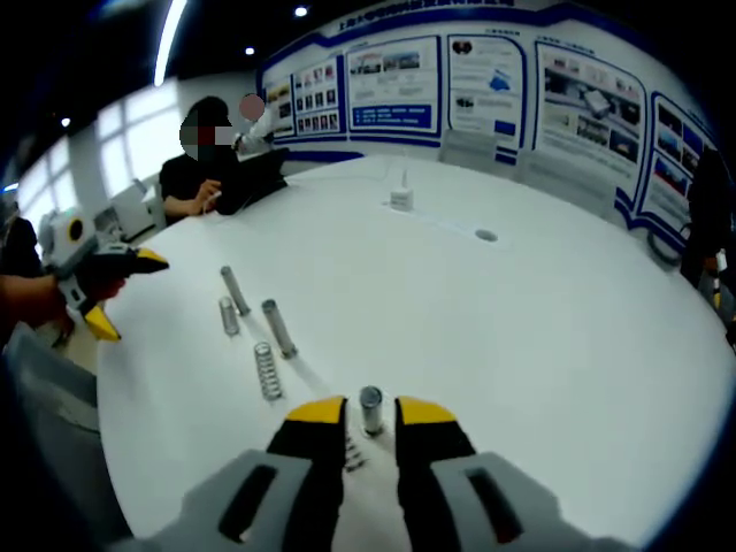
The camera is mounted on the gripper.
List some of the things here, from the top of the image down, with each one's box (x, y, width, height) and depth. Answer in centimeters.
blue white wall poster: [293, 59, 50, 77], 236.8 cm
blue white wall poster: [266, 77, 28, 61], 282.6 cm
gray chair: [438, 129, 82, 53], 149.1 cm
white power adapter: [390, 151, 23, 61], 41.7 cm
metal cylinder: [221, 266, 30, 50], 20.2 cm
metal cylinder: [220, 297, 19, 39], 22.3 cm
metal cylinder: [262, 299, 36, 60], 16.4 cm
metal spring: [254, 342, 29, 59], 16.8 cm
metal cylinder: [360, 386, 23, 51], 10.9 cm
metal spring: [344, 432, 23, 41], 12.7 cm

